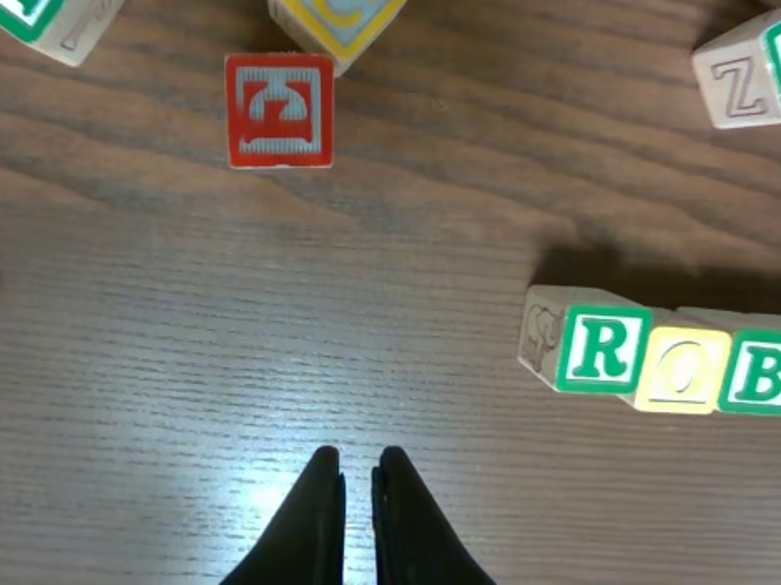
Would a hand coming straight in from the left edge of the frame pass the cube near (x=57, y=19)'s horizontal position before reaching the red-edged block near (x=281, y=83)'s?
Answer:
yes
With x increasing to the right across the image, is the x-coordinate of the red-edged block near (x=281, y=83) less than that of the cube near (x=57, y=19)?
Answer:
no
